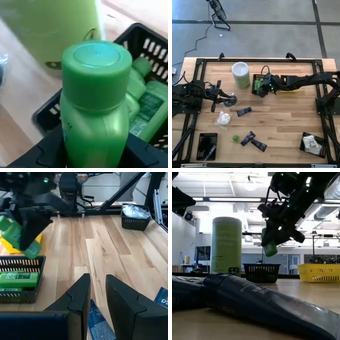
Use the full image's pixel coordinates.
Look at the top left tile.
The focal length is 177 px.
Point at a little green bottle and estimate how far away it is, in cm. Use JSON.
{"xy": [95, 109], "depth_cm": 5.8}
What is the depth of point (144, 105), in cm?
18.1
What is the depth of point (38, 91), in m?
0.25
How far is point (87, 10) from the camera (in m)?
0.16
